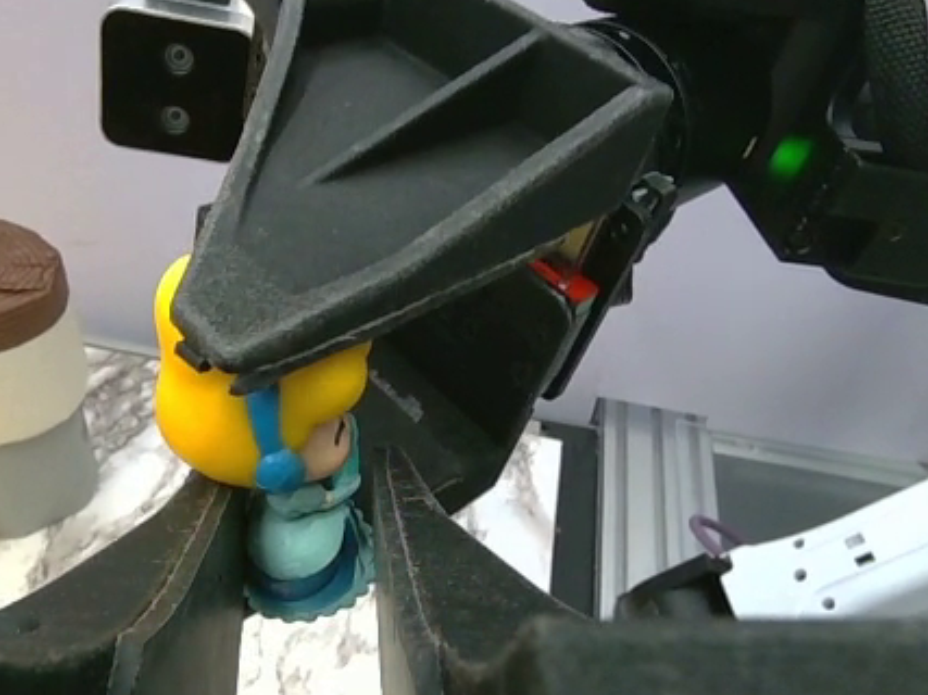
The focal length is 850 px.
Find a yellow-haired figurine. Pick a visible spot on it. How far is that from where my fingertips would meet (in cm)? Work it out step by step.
Where the fingertips would meet: pixel (312, 467), depth ≈ 14.9 cm
Yellow-haired figurine: pixel (283, 441), depth ≈ 11.3 cm
Ahead = object depth - fingertip depth = 11.3 - 14.9 = -3.6 cm
Right of the fingertips ≈ -0.2 cm
Down from the fingertips ≈ -0.8 cm
Straight-line distance = √(ahead² + right² + down²) = √((-3.6)² + (-0.2)² + (-0.8)²) = 3.7 cm
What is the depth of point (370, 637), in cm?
57.9
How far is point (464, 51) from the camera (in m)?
0.146
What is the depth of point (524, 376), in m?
0.171
